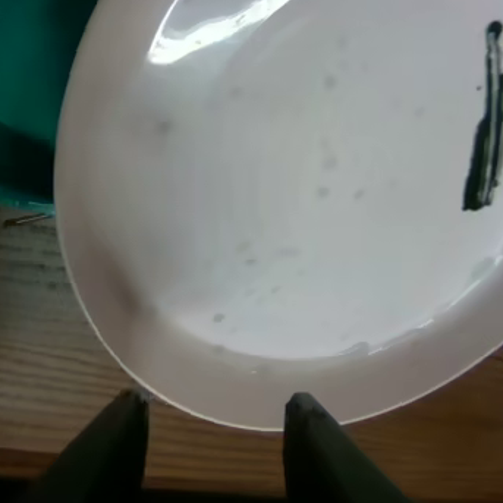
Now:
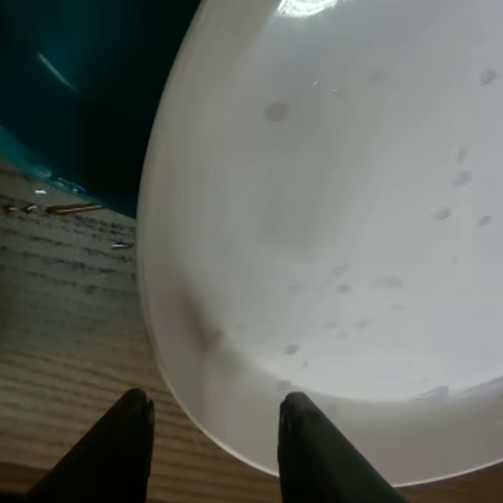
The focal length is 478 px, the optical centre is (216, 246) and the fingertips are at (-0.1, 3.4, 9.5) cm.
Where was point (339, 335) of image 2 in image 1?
[256, 302]
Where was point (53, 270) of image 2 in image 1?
[18, 272]
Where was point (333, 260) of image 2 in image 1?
[235, 237]
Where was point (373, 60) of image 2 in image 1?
[232, 81]
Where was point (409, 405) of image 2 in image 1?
[335, 360]
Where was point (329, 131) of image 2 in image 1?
[212, 137]
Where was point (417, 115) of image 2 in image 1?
[281, 116]
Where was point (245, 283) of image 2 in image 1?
[169, 264]
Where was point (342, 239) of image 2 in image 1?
[243, 221]
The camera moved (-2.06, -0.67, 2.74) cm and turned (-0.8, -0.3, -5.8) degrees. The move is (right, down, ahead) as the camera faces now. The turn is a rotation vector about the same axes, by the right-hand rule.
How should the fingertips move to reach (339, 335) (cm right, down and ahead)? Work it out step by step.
Match in image 1: (256, 302)
Lens distortion: small
With the camera's turn undone = (256, 302) rotated by (0.8, 0.3, 5.8) degrees = (253, 299)
Shift in x = 253 - 339 = -86 px
Pixels from centre = 253 - 216 = 37 px
Depth = (focal length * move right - pixels from centre * move ahead) / shift = (478 * (-2.06) - 37 * 2.74) / (-86) = (-984.68 - 101.38) / (-86) = -1086.06 / (-86) = 12.6 cm
Right of the camera = (x - centre x) * depth / focal length = (339 - 216) * 12.6 / 478 = 3.2 cm
Down from the camera = (y - centre y) * depth / focal length = (335 - 246) * 12.6 / 478 = 2.3 cm
From the fingertips = (right, down, depth) - fingertips = (3.2, 2.3, 12.6) - (-0.1, 3.4, 9.5) = (3.3, -1.1, 3.1) cm
If I closed now, would that point be between the fingertips? no
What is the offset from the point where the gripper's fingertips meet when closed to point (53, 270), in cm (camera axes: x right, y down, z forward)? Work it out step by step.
Match in image 1: (18, 272)
Lens distortion: small
With the camera's turn undone = (18, 272) rotated by (0.8, 0.3, 5.8) degrees = (20, 245)
Shift in x = 20 - 53 = -33 px
Pixels from centre = 20 - 216 = -196 px
Depth = (focal length * move right - pixels from centre * move ahead) / shift = (478 * (-2.06) - (-196) * 2.74) / (-33) = (-984.68 - (-537.04)) / (-33) = -447.64 / (-33) = 13.6 cm
Right of the camera = (x - centre x) * depth / focal length = (53 - 216) * 13.6 / 478 = -4.6 cm
Down from the camera = (y - centre y) * depth / focal length = (270 - 246) * 13.6 / 478 = 0.7 cm
From the fingertips = (right, down, depth) - fingertips = (-4.6, 0.7, 13.6) - (-0.1, 3.4, 9.5) = (-4.5, -2.7, 4.1) cm
If I closed now, would that point be between the fingertips? no
